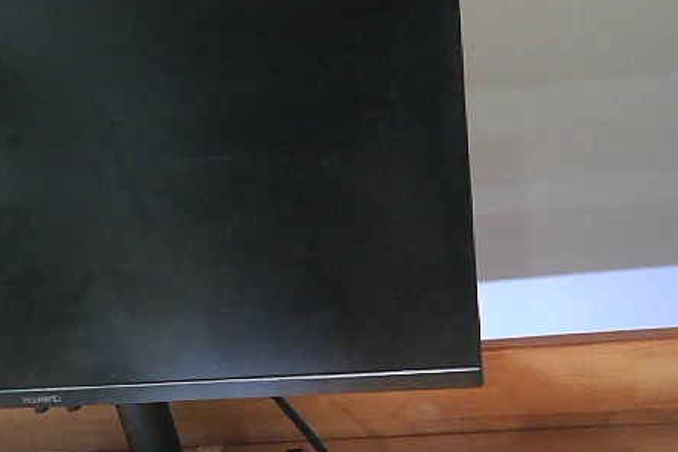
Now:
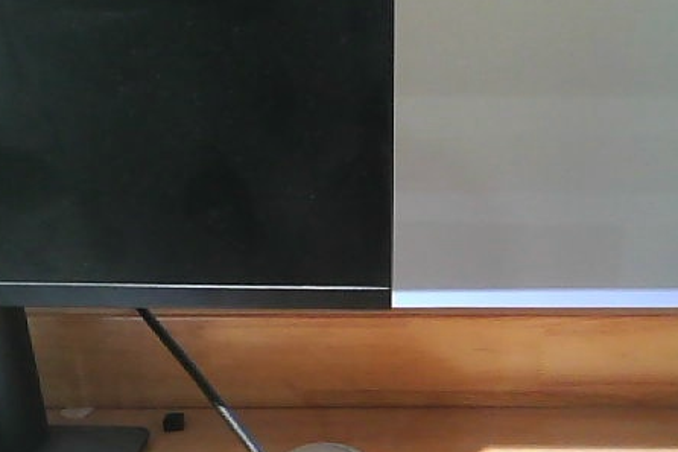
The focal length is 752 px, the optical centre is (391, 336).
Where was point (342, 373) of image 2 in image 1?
[443, 404]
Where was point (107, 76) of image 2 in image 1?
[217, 210]
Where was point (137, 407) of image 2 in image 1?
[261, 442]
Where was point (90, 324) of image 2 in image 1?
hidden
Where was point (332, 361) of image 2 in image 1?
[432, 394]
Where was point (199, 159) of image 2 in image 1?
[302, 271]
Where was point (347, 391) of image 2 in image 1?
[448, 420]
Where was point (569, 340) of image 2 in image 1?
[662, 361]
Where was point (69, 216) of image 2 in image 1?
[195, 327]
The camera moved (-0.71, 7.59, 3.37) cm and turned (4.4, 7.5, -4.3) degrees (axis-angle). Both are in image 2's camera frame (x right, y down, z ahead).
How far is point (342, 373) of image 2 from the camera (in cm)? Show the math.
Match in image 1: (443, 404)
Lens distortion: small
Corrected for the turn = (443, 404) rotated by (-4.4, -7.5, 4.3) degrees = (337, 463)
Shift in y = 463 − 373 = 90 px
Pixels from centre = 463 − 336 = 127 px
Depth = (focal length × move down − pixels from centre × move ahead) / shift = (752 × 7.59 − 127 × 3.37) / 90 = (5707.68 − 427.99) / 90 = 5279.69 / 90 = 58.7 cm
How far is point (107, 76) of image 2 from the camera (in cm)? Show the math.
Match in image 1: (217, 210)
Lens distortion: small
Corrected for the turn = (217, 210) rotated by (-4.4, -7.5, 4.3) degrees = (120, 248)
Shift in y = 248 − 76 = 172 px
Pixels from centre = 248 − 336 = -88 px
Depth = (focal length × move down − pixels from centre × move ahead) / shift = (752 × 7.59 − (-88) × 3.37) / 172 = (5707.68 − (-296.56)) / 172 = 6004.24 / 172 = 34.9 cm
